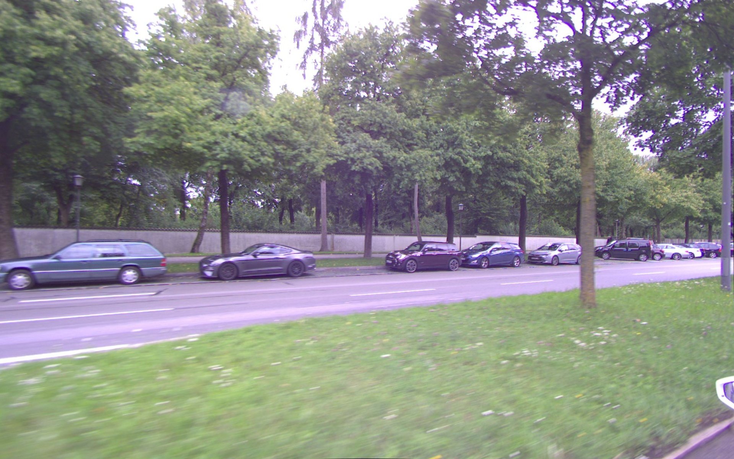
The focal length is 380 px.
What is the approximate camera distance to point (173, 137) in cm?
1283

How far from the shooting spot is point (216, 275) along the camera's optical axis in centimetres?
1474

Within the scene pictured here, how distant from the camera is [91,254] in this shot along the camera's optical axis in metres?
12.4

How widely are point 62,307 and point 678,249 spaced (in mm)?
44312

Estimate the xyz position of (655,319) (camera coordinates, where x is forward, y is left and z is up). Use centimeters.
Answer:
(543, -413, -121)

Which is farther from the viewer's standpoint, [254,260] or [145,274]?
[254,260]

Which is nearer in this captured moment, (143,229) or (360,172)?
(360,172)

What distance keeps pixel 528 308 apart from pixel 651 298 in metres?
3.20

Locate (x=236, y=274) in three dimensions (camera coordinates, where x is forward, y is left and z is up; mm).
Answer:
(15280, 5426, -1649)

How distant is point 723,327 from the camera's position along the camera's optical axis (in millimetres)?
5079

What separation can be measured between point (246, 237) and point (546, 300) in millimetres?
25924

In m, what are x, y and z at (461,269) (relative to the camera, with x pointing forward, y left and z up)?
(18.40, -4.48, -1.76)

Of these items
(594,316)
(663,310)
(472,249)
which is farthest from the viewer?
(472,249)

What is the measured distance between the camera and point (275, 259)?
1542 cm

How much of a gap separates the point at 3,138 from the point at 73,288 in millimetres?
7650

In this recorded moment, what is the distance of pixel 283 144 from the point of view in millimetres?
14829

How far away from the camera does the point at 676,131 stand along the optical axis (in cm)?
1337

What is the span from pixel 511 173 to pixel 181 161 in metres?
18.5

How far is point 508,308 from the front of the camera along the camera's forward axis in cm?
664

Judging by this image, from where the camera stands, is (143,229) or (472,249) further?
(143,229)

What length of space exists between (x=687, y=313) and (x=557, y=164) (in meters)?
22.8

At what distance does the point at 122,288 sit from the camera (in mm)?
11531

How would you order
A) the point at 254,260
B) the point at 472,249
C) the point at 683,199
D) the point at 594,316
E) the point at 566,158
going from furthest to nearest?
1. the point at 683,199
2. the point at 566,158
3. the point at 472,249
4. the point at 254,260
5. the point at 594,316
